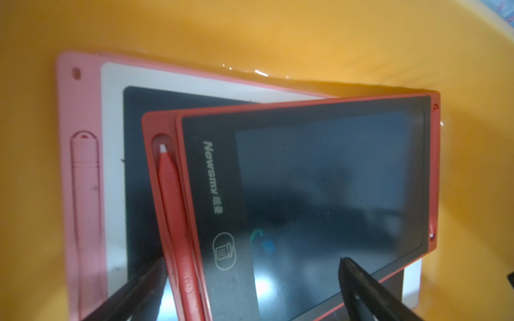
- pointing at the red tablet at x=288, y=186: required horizontal and vertical move
- Right by 0.8 in, up by 1.0 in
- Where do I need to move, side to side and up and down, to be pointing at the red stylus?
- Left by 1.6 in, up by 1.8 in
